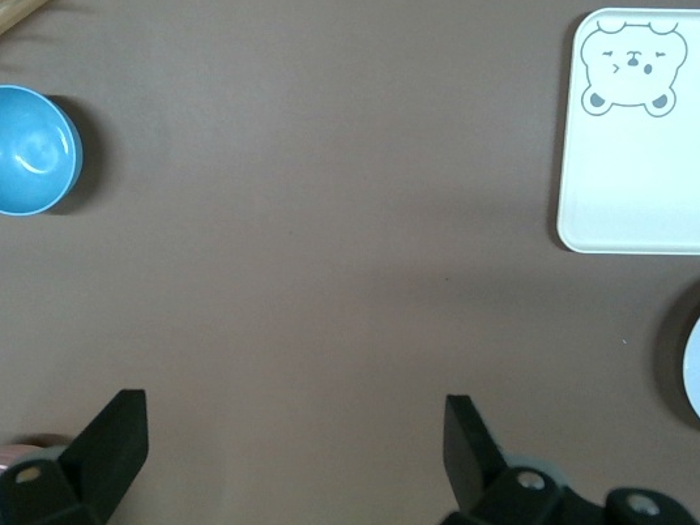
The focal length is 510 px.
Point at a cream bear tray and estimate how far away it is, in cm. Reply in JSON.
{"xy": [653, 124], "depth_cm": 56.2}
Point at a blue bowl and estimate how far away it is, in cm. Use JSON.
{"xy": [15, 146], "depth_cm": 56.0}
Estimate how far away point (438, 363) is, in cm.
61.0
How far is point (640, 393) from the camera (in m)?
0.613
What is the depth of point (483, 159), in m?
0.573
